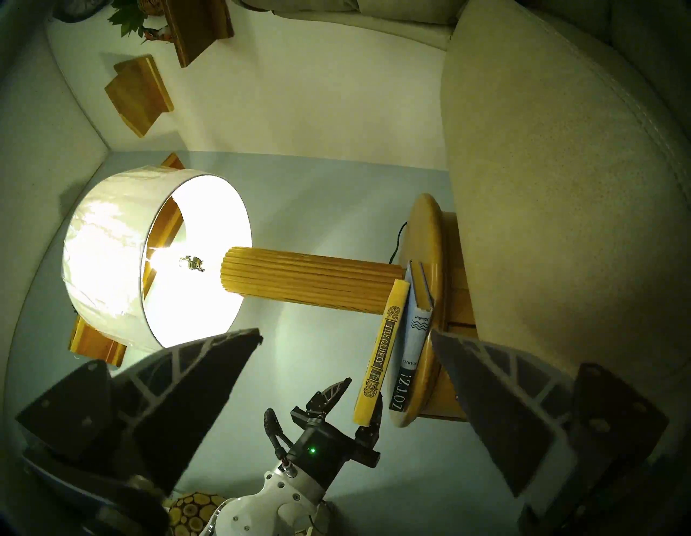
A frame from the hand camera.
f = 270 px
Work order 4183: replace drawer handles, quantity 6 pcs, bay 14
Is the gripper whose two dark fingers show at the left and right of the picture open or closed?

The gripper is open.

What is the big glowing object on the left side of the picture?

A lamp

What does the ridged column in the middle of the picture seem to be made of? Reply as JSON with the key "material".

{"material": "wood"}

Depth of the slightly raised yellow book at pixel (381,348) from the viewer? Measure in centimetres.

37.4

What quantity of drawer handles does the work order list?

6 pcs

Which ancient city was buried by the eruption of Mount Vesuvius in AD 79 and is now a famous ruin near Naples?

The city was Pompeii.

